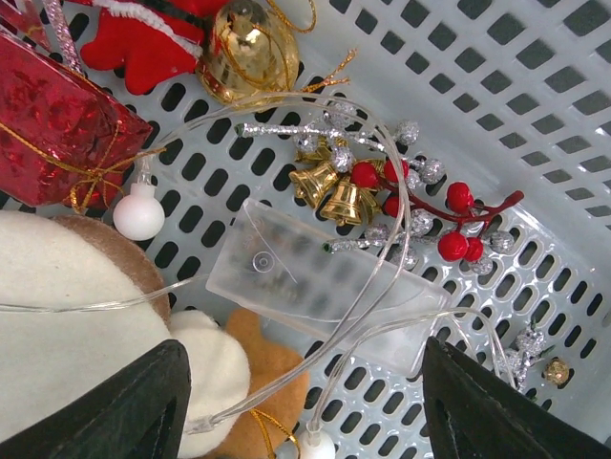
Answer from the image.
Query: From the camera's point of view, is the spot at pixel (255, 195) more than 6 cm away?
1) Yes
2) No
Result: 1
Query: Between the spot at pixel (368, 335) and the spot at pixel (255, 195), how far is it?
1) 11.4 cm
2) 6.8 cm
3) 19.1 cm
4) 32.1 cm
Result: 2
Query: From where this photo was taken, how far away is the spot at pixel (363, 15)?
1) 7.8 cm
2) 24.4 cm
3) 16.7 cm
4) 11.5 cm
Result: 4
